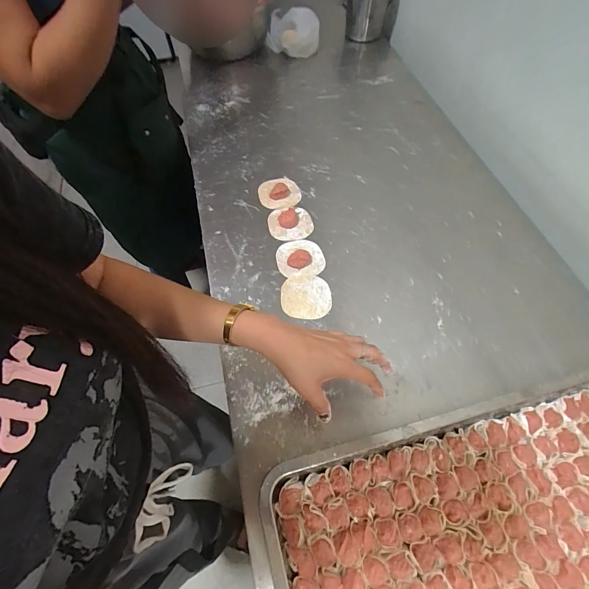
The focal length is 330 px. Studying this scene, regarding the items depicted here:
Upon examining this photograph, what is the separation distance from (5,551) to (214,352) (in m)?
1.120

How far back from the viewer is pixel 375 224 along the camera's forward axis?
620mm

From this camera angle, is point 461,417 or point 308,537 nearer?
point 308,537

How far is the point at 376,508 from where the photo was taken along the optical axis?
37.7cm

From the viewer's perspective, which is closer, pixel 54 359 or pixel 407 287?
pixel 54 359

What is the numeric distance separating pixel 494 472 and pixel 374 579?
0.600ft

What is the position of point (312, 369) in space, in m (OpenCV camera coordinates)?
(0.019, 0.079, 0.345)

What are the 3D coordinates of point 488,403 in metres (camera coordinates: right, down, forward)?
(0.244, 0.138, 0.414)

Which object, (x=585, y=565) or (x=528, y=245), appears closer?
(x=585, y=565)

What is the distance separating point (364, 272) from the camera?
0.570 meters

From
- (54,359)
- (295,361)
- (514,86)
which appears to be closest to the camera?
(54,359)

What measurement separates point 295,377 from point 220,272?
0.299 metres

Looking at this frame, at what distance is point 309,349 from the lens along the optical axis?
0.346 metres

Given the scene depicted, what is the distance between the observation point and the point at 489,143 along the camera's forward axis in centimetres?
90.7

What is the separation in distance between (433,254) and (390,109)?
384 millimetres

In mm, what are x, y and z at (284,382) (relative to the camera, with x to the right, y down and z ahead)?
(-15, 129, 479)

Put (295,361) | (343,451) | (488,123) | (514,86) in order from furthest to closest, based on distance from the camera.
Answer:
(488,123)
(514,86)
(343,451)
(295,361)

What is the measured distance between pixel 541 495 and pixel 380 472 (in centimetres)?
18.3

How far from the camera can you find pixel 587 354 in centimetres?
45.4

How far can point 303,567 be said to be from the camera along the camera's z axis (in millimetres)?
348

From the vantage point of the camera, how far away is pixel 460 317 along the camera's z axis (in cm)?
51.8

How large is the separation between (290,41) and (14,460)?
1182mm

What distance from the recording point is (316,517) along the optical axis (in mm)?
369
